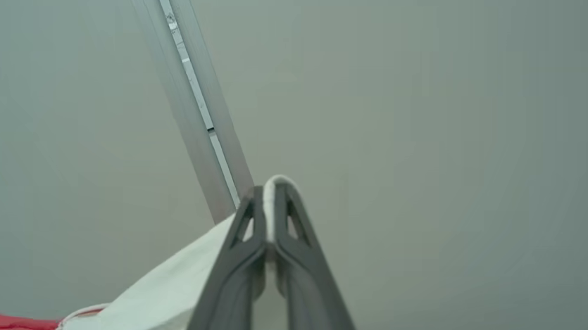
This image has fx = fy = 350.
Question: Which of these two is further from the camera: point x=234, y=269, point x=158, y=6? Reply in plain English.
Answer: That would be point x=158, y=6.

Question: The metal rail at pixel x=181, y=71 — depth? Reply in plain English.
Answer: It's about 511 mm away.

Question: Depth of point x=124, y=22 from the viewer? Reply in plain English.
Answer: 494 mm from the camera.

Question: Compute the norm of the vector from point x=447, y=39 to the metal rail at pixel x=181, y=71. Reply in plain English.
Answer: roughly 379 mm

